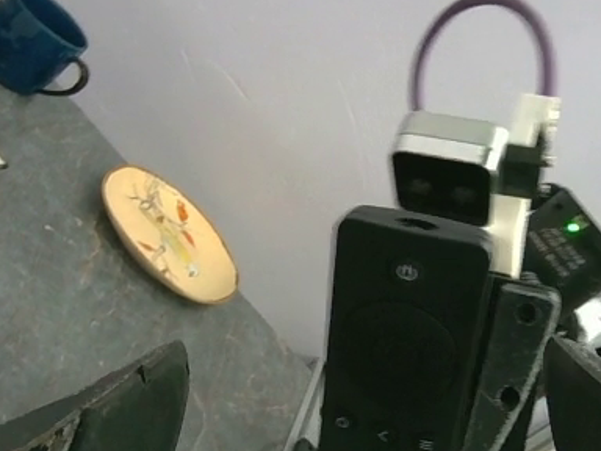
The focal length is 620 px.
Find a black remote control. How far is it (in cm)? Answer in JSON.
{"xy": [413, 274], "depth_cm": 14.5}
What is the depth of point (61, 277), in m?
0.544
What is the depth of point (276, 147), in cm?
81.2
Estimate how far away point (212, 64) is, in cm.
79.0
